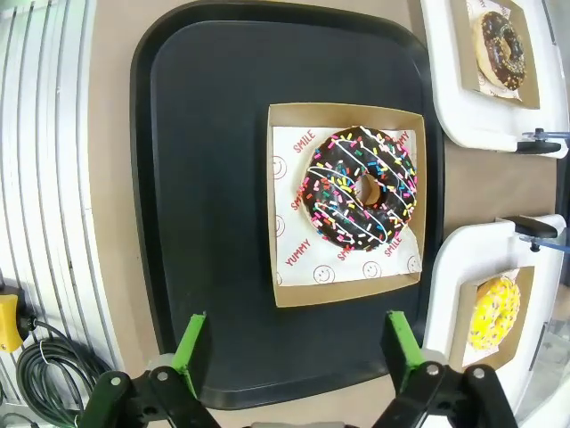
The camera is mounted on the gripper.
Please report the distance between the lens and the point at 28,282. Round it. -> 35 cm
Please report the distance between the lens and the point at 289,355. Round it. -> 26 cm
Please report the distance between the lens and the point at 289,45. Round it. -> 22 cm
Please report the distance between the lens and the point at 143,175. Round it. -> 22 cm
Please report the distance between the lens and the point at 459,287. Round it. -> 28 cm
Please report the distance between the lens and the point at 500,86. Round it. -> 24 cm
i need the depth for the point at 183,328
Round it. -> 25 cm
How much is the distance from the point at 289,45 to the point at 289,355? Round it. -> 25 cm
